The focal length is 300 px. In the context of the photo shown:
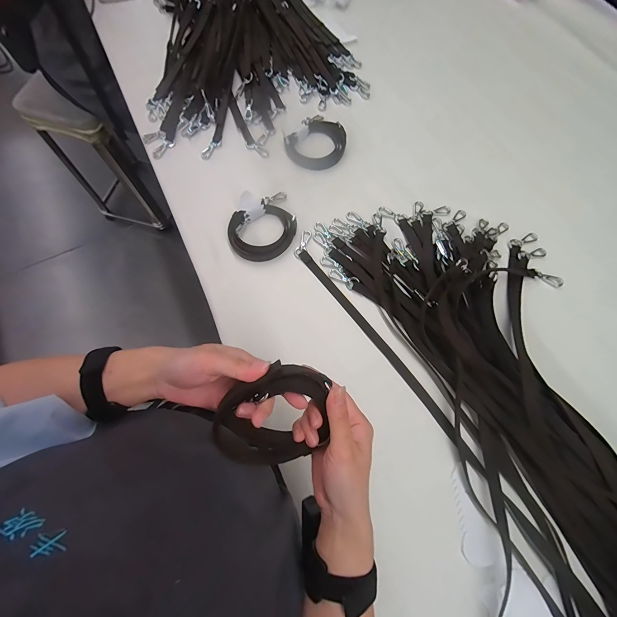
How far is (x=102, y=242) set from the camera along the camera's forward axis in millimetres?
1536

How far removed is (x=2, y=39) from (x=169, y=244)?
835 mm

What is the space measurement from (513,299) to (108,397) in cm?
59.1

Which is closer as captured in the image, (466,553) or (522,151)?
(466,553)

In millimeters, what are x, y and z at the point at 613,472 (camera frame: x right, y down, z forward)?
(408, 219, 400)

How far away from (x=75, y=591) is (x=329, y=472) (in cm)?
17.9

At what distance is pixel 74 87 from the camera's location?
0.94m

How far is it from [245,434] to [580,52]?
4.074 feet

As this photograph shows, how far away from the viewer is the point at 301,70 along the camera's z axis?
0.70 m

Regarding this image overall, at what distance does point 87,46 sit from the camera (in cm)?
86.3

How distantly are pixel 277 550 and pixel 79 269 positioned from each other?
6.013 feet

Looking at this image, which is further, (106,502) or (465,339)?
(465,339)

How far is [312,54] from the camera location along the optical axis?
2.323 ft

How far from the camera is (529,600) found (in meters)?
0.39

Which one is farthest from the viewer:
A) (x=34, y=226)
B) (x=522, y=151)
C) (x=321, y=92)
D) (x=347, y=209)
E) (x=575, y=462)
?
(x=34, y=226)

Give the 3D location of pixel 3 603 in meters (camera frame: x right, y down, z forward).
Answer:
(-0.148, 0.143, 0.145)

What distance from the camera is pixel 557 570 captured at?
0.41 metres

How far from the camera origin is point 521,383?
41.6 centimetres

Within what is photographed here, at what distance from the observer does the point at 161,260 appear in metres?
1.57

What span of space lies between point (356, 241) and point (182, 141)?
427 millimetres

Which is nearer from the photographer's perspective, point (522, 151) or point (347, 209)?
point (347, 209)

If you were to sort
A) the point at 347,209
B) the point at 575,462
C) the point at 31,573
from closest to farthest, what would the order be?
1. the point at 31,573
2. the point at 575,462
3. the point at 347,209

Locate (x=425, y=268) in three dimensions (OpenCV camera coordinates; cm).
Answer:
(20.6, -7.1, 52.7)
